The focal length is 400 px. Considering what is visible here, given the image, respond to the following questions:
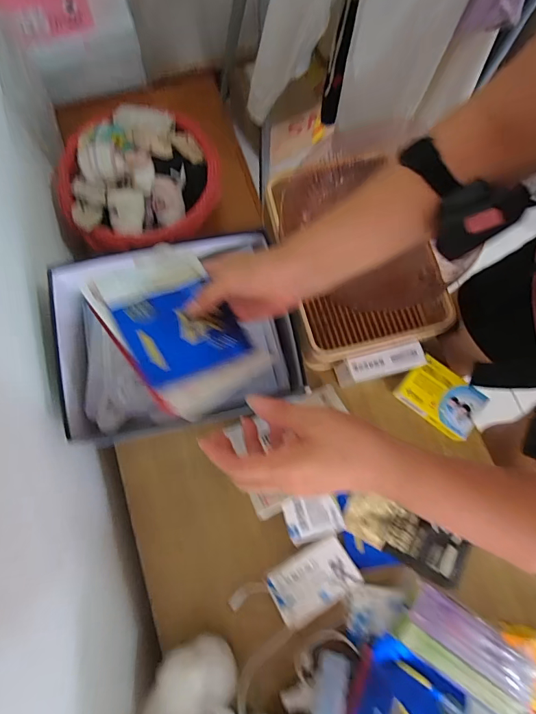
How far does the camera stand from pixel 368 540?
54.6 centimetres

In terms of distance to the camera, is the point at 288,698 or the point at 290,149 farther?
the point at 290,149

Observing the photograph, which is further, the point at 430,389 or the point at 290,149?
the point at 290,149

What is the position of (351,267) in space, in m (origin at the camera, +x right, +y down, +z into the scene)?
(0.076, -0.085, 0.371)

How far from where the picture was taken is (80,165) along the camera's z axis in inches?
25.23

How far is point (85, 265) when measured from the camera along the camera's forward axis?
0.50 meters

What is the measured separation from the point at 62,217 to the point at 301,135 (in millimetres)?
884

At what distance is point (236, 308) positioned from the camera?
40.2 centimetres

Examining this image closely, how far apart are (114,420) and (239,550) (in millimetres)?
245

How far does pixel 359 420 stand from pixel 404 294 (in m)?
0.35

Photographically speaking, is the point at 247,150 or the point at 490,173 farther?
the point at 247,150

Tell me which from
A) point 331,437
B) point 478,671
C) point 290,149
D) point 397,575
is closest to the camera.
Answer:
point 331,437

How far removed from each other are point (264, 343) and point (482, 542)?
29.7 cm

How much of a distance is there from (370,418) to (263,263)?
328mm

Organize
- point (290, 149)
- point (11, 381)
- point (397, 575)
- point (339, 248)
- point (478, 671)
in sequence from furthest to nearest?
point (290, 149) > point (11, 381) > point (397, 575) > point (478, 671) > point (339, 248)

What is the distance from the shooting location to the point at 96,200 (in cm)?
65.1

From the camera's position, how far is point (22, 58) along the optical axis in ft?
2.33

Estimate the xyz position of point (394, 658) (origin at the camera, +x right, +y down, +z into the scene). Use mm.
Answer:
(142, 342, 473)

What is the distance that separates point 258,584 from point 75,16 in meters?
1.01

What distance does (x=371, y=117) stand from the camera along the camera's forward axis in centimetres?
63.7

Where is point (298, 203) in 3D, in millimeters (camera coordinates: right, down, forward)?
(43, -230, 585)

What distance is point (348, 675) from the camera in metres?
0.47

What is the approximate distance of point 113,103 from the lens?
0.87 m
